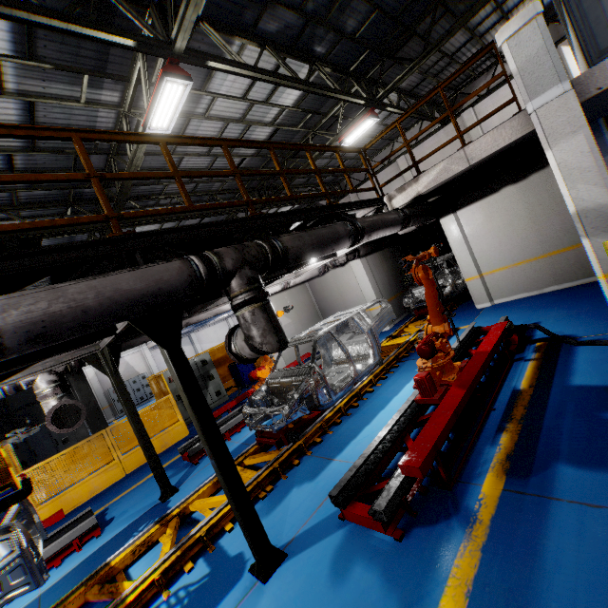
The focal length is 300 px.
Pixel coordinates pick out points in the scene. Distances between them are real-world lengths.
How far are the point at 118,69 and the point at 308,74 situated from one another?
486cm

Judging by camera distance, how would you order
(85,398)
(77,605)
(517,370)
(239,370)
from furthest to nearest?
1. (239,370)
2. (85,398)
3. (517,370)
4. (77,605)

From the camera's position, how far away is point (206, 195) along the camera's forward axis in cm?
1459

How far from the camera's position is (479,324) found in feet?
28.3

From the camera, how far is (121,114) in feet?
26.5

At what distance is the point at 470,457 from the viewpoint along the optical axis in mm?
3893

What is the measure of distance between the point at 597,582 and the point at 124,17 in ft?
33.6

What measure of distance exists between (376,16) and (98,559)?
14198 mm

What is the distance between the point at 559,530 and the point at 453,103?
18792mm

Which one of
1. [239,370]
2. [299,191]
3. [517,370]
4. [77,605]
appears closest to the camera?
[77,605]

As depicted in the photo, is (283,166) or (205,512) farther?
(283,166)

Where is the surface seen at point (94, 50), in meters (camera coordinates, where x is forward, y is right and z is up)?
(6.35, -4.38, 5.29)

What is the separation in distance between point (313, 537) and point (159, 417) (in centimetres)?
788

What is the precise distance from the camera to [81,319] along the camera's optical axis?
2.60 metres

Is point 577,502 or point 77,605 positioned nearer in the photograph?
point 577,502

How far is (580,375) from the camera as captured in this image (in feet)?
14.9

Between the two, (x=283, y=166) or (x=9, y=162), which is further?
(x=283, y=166)

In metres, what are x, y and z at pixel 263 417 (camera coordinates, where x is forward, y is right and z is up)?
(6.65, -0.88, -2.48)

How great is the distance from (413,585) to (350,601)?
24.0 inches

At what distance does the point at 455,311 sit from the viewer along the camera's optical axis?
438 inches

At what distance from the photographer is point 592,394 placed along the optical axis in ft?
13.3

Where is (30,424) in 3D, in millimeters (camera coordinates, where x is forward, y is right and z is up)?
(12672, -11385, -5009)

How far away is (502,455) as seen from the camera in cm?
371
